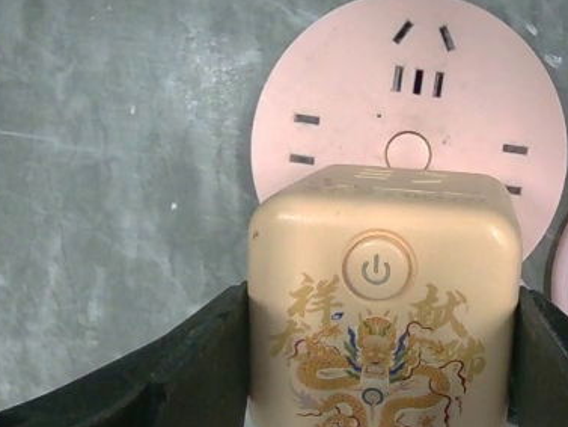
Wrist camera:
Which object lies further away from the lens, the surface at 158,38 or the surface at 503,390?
the surface at 158,38

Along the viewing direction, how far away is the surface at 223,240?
9.9 inches

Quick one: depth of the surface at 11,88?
10.4 inches

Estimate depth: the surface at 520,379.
4.7 inches

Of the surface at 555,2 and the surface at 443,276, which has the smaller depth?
the surface at 443,276

